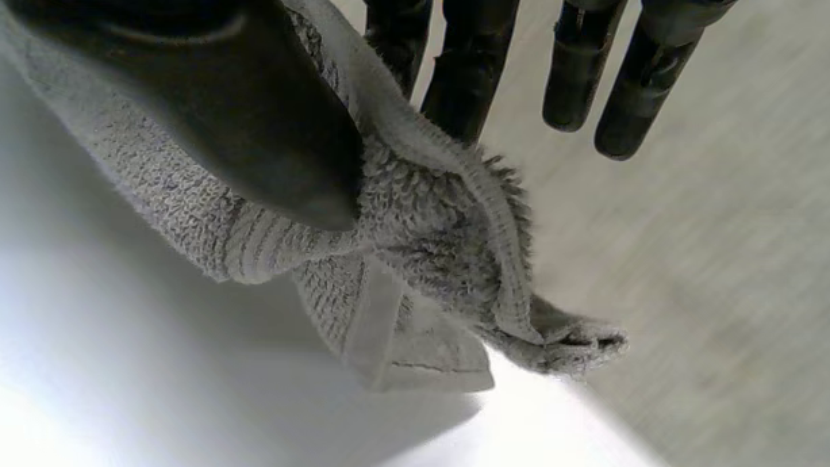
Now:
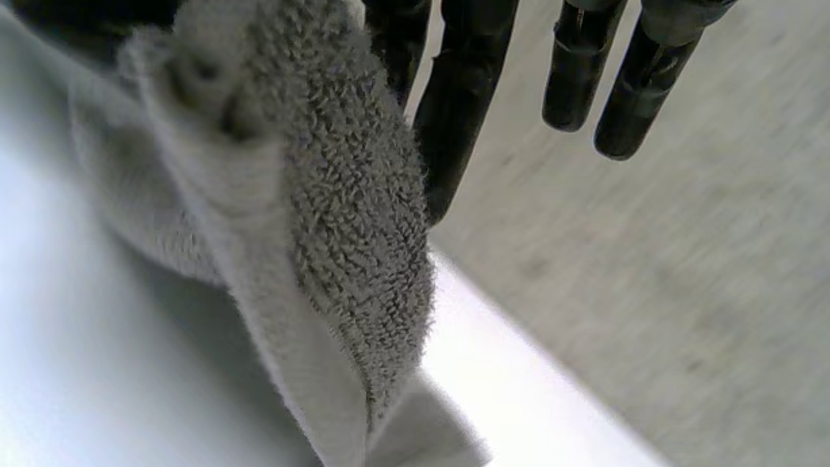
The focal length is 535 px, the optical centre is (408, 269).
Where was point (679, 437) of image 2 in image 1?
[690, 452]
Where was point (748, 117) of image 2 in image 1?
[767, 130]
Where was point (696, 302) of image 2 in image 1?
[710, 317]
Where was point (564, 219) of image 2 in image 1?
[576, 231]
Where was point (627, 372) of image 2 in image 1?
[639, 386]
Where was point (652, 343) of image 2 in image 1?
[664, 357]
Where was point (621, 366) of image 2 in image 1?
[632, 379]
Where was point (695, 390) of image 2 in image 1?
[707, 405]
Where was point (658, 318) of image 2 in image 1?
[671, 333]
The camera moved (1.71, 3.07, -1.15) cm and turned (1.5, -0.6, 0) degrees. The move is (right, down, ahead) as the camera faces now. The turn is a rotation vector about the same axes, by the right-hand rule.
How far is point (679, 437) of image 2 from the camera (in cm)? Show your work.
Match in image 1: (690, 452)
Lens distortion: small
With the camera's turn undone = (690, 452) rotated by (-1.5, 0.6, 0) degrees = (700, 469)
Disparity in y = 469 - 437 = 32 px
Pixels from centre = 469 - 269 = 200 px
Depth = (focal length * move down - pixels from centre * move ahead) / disparity = (535 * 3.07 - 200 * (-1.15)) / 32 = (1642.45 - (-230)) / 32 = 1872.45 / 32 = 58.5 cm
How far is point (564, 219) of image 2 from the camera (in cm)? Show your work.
Match in image 1: (576, 231)
Lens distortion: small
With the camera's turn undone = (576, 231) rotated by (-1.5, 0.6, 0) degrees = (582, 245)
Disparity in y = 245 - 219 = 26 px
Pixels from centre = 245 - 269 = -24 px
Depth = (focal length * move down - pixels from centre * move ahead) / disparity = (535 * 3.07 - (-24) * (-1.15)) / 26 = (1642.45 - 27.6) / 26 = 1614.85 / 26 = 62.1 cm
